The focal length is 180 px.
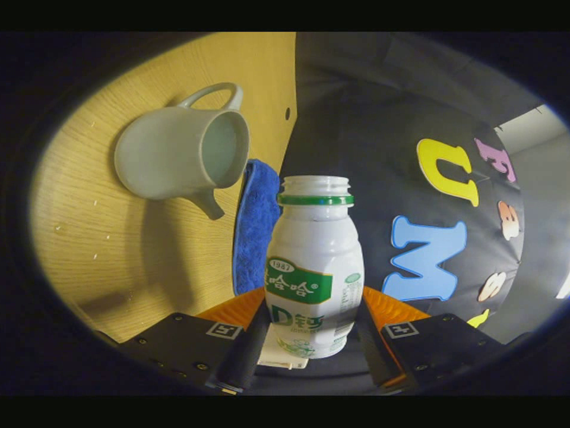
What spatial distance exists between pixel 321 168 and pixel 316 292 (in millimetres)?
492

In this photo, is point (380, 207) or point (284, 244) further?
point (380, 207)

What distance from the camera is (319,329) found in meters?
0.087

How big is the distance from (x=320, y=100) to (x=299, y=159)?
1.012 ft

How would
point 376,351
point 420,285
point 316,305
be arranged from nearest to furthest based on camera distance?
point 376,351 < point 316,305 < point 420,285

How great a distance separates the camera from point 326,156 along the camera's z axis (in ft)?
1.741

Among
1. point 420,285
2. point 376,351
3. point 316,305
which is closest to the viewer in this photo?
point 376,351

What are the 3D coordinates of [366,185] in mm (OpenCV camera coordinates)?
(242, -103, 498)

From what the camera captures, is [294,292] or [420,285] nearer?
[294,292]

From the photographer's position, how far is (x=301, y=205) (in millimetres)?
88

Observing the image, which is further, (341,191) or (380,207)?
(380,207)

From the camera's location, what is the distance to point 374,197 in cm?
48.9

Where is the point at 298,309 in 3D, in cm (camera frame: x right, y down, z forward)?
(0.7, 6.0, 8.7)

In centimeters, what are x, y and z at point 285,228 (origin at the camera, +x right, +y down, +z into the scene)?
(0.0, 0.8, 9.3)

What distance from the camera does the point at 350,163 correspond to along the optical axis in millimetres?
517

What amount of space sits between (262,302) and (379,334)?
0.081 meters

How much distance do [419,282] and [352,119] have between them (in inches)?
27.67

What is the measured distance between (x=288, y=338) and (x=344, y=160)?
548mm

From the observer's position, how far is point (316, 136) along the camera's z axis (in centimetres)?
55.2

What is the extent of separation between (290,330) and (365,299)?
5.8 centimetres

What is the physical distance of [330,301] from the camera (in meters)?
0.085

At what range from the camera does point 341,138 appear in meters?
0.539

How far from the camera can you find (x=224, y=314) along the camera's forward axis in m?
0.089
